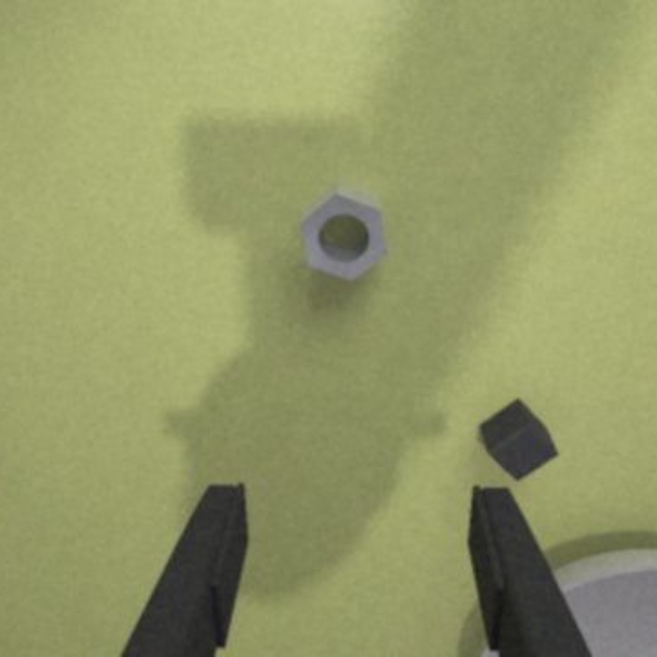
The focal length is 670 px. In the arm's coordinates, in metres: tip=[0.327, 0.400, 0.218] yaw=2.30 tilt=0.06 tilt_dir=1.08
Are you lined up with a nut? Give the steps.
Nut: at (334, 254)
Where the gripper would land: (353, 273)
Gap right in the image ≈ -0.007 m
Gap up in the image ≈ 0.005 m
Image right, in the arm's axes = (cos(yaw), sin(yaw)) = (cos(2.30), sin(2.30)) = (-0.666, 0.746)
Image up, in the arm's axes = (-sin(yaw), cos(yaw)) = (-0.746, -0.666)
Move = gap right · image right + gap up · image up = -0.007 · (-0.666, 0.746) + 0.005 · (-0.746, -0.666) = (0.001, -0.009) m
New position = tip + move = (0.327, 0.400) + (0.001, -0.009) = (0.328, 0.391) m
Length of the move = √(0.001² + (-0.009)²) = 0.009 m
Lined up (within 0.02 m)? 0.009 < 0.02, so yes
